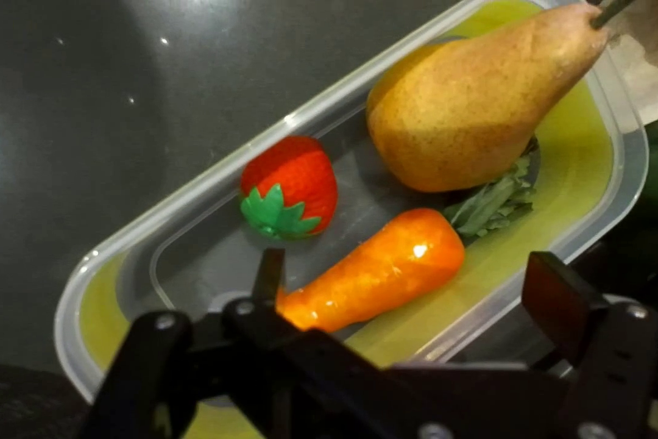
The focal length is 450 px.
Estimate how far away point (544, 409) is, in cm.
8.4
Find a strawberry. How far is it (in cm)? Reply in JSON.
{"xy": [298, 174], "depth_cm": 18.0}
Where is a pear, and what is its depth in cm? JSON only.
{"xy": [471, 110], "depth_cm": 16.0}
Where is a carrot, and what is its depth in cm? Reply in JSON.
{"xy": [385, 269], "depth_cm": 19.7}
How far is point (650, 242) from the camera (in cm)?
21.3
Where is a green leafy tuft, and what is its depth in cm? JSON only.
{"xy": [493, 204], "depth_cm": 21.9}
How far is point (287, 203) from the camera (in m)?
0.179
